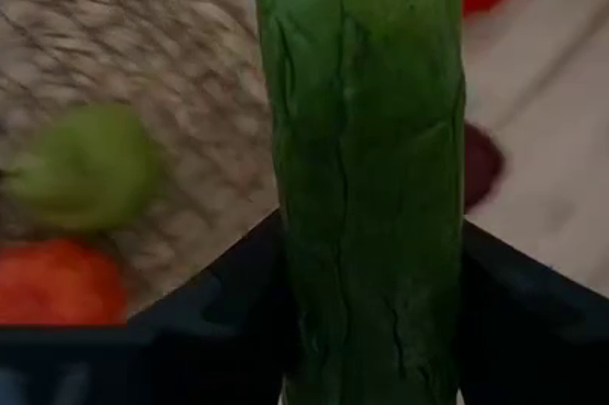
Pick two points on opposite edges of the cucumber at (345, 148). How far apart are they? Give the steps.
Physical span ~ 2.9 cm
Edge pixels: (273, 150), (462, 145)
Span in the image = sqrt((462 - 273)**2 + (150 - 145)**2) = 189 px
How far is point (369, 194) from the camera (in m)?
0.073
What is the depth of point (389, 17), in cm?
6.6
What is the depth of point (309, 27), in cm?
6.8
